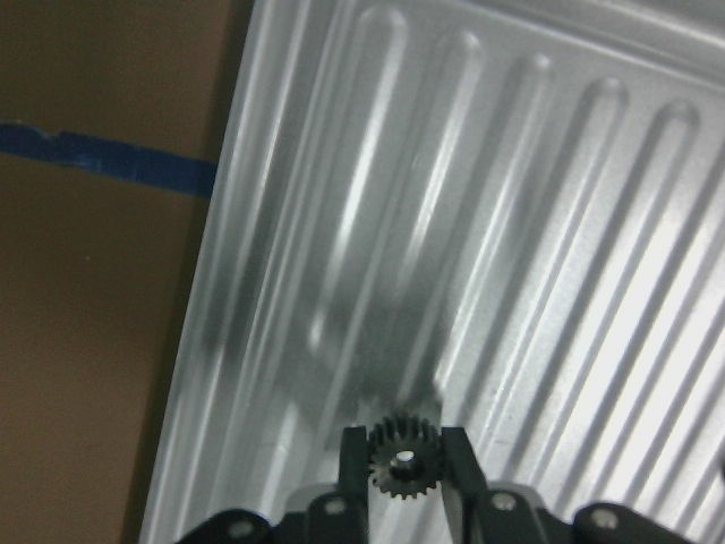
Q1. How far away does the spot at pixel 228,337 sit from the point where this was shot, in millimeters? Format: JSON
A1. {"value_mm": 156}

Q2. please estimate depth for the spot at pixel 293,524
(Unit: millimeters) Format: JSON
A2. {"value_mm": 106}

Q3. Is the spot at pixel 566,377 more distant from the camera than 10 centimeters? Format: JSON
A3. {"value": true}

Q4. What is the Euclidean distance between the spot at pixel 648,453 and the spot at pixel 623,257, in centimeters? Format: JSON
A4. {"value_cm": 6.5}

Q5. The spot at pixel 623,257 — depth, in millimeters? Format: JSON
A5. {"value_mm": 148}

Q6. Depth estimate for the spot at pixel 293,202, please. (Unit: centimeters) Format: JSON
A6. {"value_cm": 14.5}

